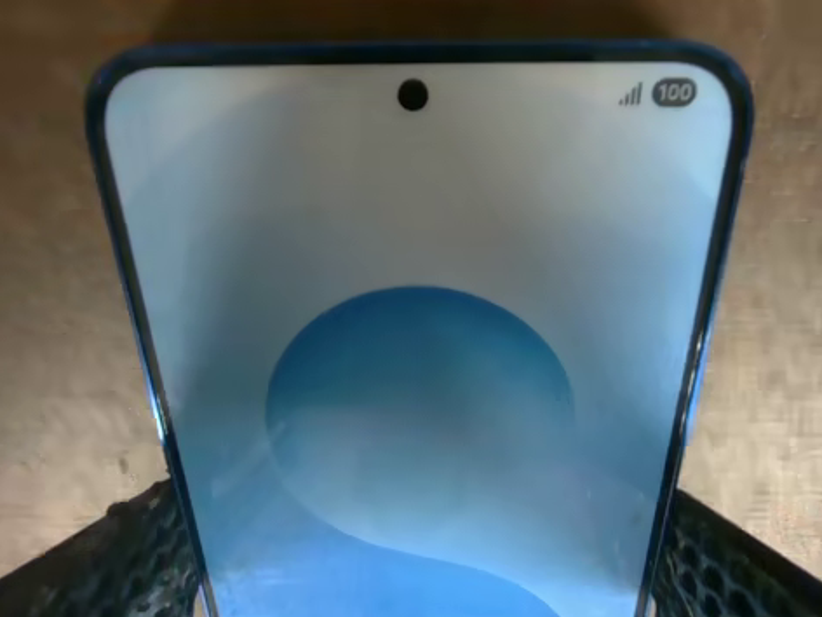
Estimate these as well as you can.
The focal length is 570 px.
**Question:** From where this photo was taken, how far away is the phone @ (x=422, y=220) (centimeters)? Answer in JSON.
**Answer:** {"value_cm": 6.6}

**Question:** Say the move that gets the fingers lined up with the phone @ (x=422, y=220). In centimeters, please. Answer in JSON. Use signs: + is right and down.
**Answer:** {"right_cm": -0.1, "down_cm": -5.3}

